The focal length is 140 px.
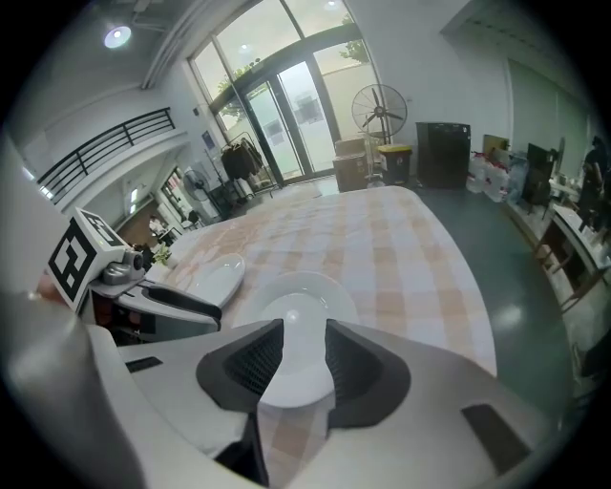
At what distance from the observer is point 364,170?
1.873 m

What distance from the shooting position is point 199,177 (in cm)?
299.8

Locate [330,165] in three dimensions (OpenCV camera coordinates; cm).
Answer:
(51.9, -171.2, 278.8)

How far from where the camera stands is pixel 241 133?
259.3 cm

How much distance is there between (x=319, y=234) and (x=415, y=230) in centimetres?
16.3

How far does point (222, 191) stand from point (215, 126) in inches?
63.84

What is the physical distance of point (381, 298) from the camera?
13.7cm

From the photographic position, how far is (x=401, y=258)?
0.164 m

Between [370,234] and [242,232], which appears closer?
[370,234]

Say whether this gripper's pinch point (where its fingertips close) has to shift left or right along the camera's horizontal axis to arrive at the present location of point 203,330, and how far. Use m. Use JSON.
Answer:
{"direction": "left", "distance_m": 0.087}

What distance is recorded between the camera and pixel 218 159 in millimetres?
2755

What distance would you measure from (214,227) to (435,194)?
231.7 cm

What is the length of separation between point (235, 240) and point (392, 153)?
6.923 feet

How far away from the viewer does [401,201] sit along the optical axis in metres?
0.254

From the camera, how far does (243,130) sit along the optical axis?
2.540m

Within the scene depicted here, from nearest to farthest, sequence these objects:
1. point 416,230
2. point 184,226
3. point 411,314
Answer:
point 411,314 < point 416,230 < point 184,226

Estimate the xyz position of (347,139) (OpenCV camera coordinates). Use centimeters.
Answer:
(67.1, -175.3, 199.3)

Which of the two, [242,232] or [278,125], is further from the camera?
[278,125]

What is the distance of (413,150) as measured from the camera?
63.72 inches

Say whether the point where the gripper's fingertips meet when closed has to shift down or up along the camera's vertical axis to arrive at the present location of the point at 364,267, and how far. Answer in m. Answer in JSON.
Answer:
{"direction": "up", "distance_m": 0.024}

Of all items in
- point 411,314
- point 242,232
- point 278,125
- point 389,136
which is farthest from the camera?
point 278,125

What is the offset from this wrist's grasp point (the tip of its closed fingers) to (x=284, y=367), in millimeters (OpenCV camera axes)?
(-15, 66, 6)

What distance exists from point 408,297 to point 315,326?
0.103 metres

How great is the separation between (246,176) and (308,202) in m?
3.191

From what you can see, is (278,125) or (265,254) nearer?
(265,254)

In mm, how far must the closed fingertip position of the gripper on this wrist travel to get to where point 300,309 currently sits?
58

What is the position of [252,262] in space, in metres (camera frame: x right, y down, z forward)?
(-0.107, 0.033, 0.269)
